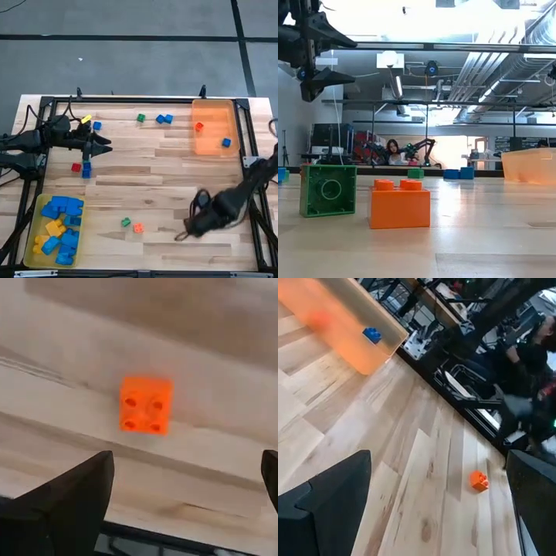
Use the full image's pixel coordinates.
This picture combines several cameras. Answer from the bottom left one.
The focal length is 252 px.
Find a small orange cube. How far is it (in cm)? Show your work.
Position in the image: (145, 404)
Edges: (142, 432), (148, 376)
Apparent size = sqrt((148 - 142)**2 + (432 - 376)**2) = 56 px
Real size ~ 3.5 cm
Distance from the camera = focal length * real size / apparent size = 252 * 3.5 / 56 = 15.8 cm
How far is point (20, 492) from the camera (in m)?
0.218
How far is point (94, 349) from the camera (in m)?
0.153
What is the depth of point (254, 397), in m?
0.165
